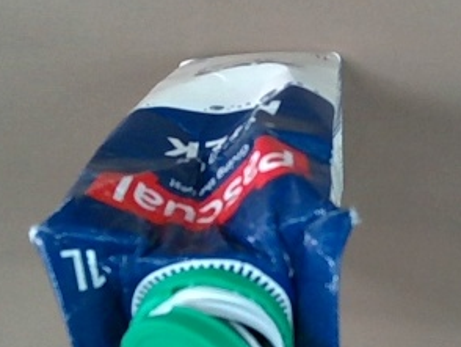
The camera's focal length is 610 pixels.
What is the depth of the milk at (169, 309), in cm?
11.1
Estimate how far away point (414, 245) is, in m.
0.312
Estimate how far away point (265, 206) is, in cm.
11.2
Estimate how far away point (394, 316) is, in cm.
32.7
